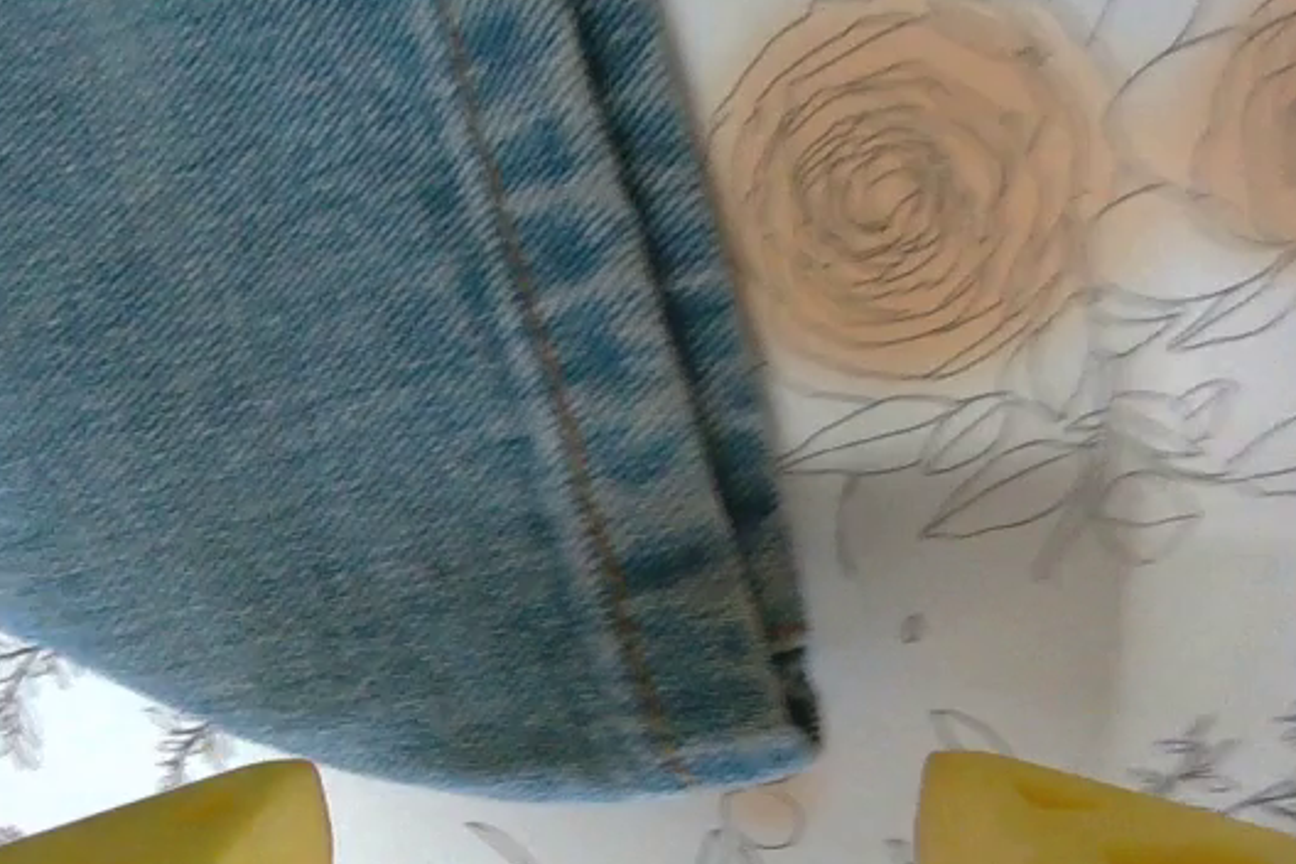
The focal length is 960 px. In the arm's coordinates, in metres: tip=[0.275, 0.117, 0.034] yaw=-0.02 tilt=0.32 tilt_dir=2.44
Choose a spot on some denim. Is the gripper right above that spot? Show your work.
Denim: at (288, 364)
Where the gripper would land: (655, 730)
Offset right in the image ≈ -0.045 m
Offset up in the image ≈ 0.040 m
Image right, in the arm's axes = (cos(yaw), sin(yaw)) = (cos(-0.02), sin(-0.02)) = (1.000, -0.020)
Image up, in the arm's axes = (-sin(yaw), cos(yaw)) = (0.020, 1.000)
Move = offset right × image right + offset up × image up = -0.045 × (1.000, -0.020) + 0.040 × (0.020, 1.000) = (-0.044, 0.041) m
Goal = tip + move = (0.275, 0.117) + (-0.044, 0.041) = (0.231, 0.158) m
Length of the move = √((-0.044)² + 0.041²) = 0.060 m
Lined up (within 0.02 m)? 0.060 ≥ 0.02, so no
